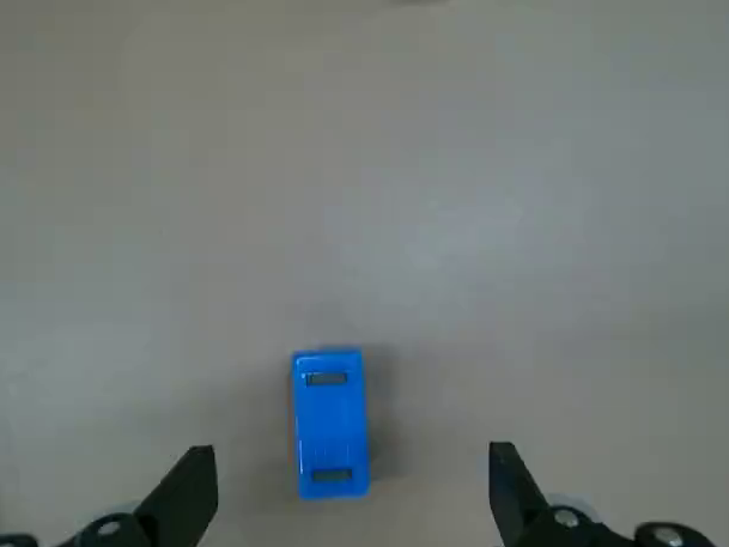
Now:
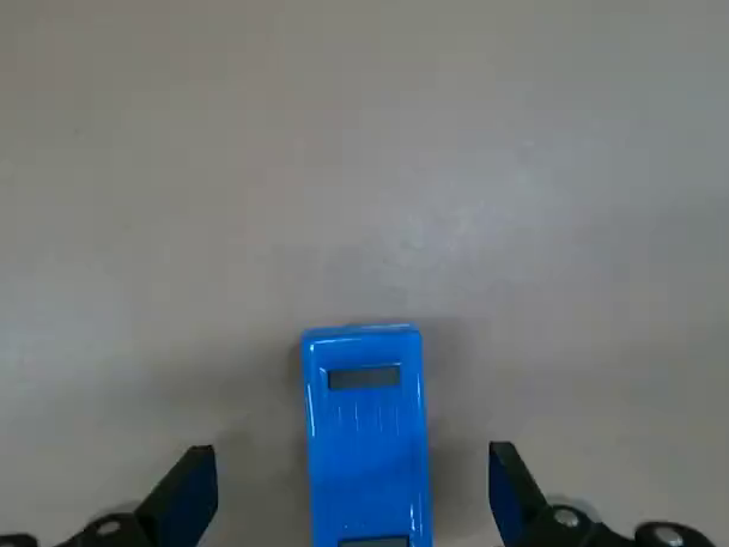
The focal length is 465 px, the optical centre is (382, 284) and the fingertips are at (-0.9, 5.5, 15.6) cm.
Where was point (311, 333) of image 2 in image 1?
[297, 353]
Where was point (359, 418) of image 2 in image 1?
[327, 406]
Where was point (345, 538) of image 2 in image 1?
[314, 469]
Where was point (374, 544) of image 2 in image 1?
[331, 474]
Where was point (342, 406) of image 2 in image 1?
[317, 397]
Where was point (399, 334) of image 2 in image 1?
[349, 353]
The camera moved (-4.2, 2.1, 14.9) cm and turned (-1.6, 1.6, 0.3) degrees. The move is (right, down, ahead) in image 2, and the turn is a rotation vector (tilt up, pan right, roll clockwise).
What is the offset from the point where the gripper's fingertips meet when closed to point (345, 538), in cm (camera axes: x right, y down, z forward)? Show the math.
Match in image 1: (314, 469)
Lens distortion: small
Without the rotation = (314, 469) rotated by (1.6, -1.6, -0.3) degrees = (302, 455)
Parallax in y = 455 - 538 = -83 px
Pixels from centre = 455 - 284 = 171 px
Depth = (focal length * move down - pixels from centre * move ahead) / parallax = (465 * 2.1 - 171 * 14.9) / (-83) = (976.5 - 2547.9) / (-83) = -1571.4 / (-83) = 18.9 cm
Right of the camera = (x - centre x) * depth / focal length = (345 - 382) * 18.9 / 465 = -1.5 cm
Down from the camera = (y - centre y) * depth / focal length = (538 - 284) * 18.9 / 465 = 10.3 cm
From the fingertips = (right, down, depth) - fingertips = (-1.5, 10.3, 18.9) - (-0.9, 5.5, 15.6) = (-0.6, 4.8, 3.3) cm
Between the fingers? no
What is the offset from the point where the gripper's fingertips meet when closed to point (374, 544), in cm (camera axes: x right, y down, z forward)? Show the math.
Match in image 1: (331, 474)
Lens distortion: small
Without the rotation = (331, 474) rotated by (1.6, -1.6, -0.3) degrees = (319, 460)
Parallax in y = 460 - 544 = -84 px
Pixels from centre = 460 - 284 = 176 px
Depth = (focal length * move down - pixels from centre * move ahead) / parallax = (465 * 2.1 - 176 * 14.9) / (-84) = (976.5 - 2622.4) / (-84) = -1645.9 / (-84) = 19.6 cm
Right of the camera = (x - centre x) * depth / focal length = (374 - 382) * 19.6 / 465 = -0.3 cm
Down from the camera = (y - centre y) * depth / focal length = (544 - 284) * 19.6 / 465 = 11.0 cm
From the fingertips = (right, down, depth) - fingertips = (-0.3, 11.0, 19.6) - (-0.9, 5.5, 15.6) = (0.6, 5.5, 4.0) cm
Between the fingers? no
